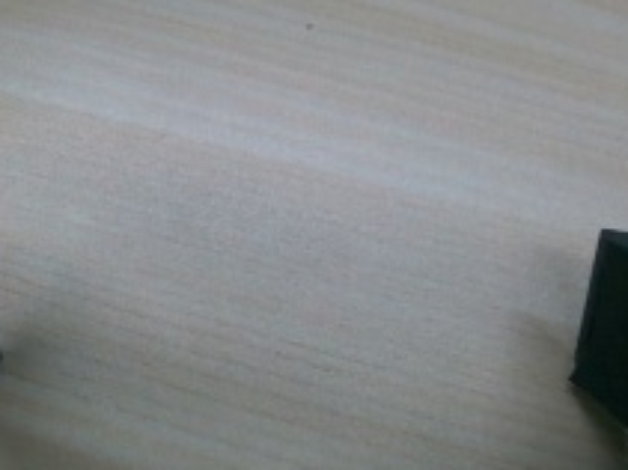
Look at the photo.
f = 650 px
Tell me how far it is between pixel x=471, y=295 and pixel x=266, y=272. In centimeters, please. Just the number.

1.9

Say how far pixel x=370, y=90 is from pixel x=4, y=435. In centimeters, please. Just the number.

5.1

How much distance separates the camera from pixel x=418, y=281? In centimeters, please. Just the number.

6.4

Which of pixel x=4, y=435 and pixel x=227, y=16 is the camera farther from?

pixel x=227, y=16

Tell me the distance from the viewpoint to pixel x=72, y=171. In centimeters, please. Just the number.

6.5

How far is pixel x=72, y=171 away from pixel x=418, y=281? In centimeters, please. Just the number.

3.7

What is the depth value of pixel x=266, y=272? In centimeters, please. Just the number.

6.2

